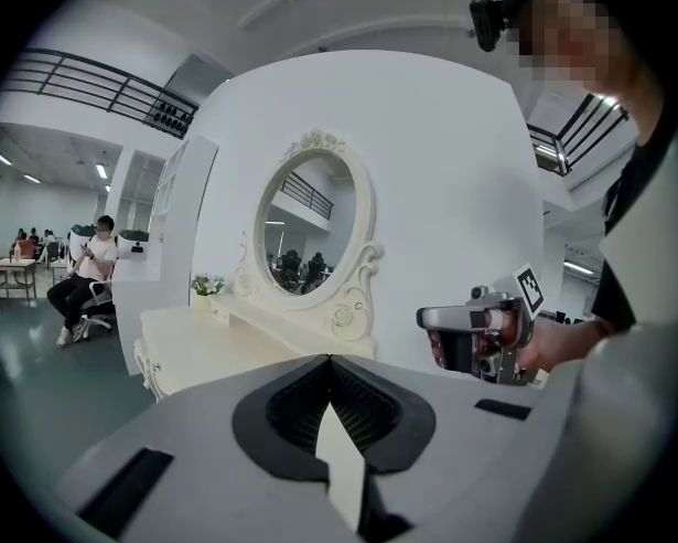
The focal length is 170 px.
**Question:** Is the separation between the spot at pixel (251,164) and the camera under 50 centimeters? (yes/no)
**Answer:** No

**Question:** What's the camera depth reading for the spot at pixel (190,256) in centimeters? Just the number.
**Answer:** 106.7

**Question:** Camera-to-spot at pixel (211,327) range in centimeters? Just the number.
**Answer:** 56.6

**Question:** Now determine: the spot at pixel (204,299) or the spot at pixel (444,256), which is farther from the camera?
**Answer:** spot at pixel (204,299)

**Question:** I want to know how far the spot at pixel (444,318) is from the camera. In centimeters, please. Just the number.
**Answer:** 16.7

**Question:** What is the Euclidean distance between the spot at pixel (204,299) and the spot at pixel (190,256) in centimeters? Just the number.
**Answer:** 75.4

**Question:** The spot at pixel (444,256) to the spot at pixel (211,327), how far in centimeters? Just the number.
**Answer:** 89.5

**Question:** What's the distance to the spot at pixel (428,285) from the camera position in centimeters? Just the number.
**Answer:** 46.1

